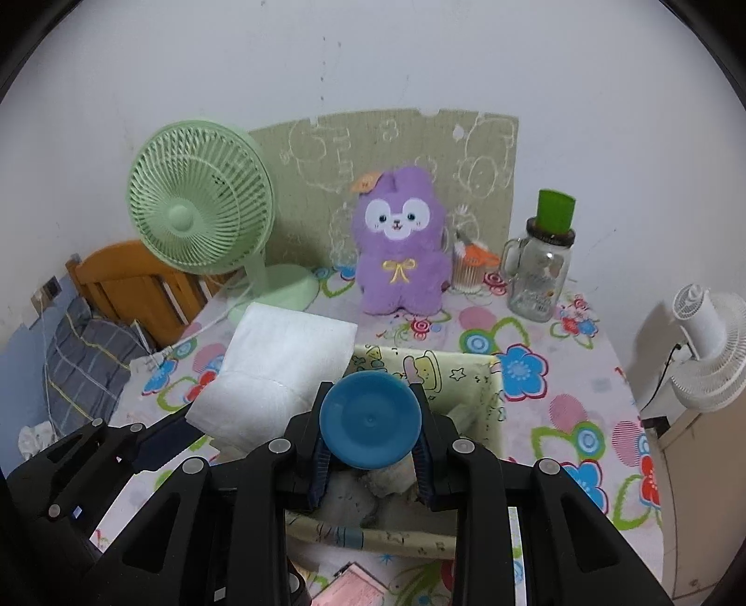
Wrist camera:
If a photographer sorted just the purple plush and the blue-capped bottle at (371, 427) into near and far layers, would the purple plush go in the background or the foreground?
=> the background
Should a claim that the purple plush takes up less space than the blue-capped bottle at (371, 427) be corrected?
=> yes
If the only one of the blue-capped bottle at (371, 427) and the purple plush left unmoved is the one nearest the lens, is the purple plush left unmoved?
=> no
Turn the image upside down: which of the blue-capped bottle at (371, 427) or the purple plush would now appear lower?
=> the purple plush
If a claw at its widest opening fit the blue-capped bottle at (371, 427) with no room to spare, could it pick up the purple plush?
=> no
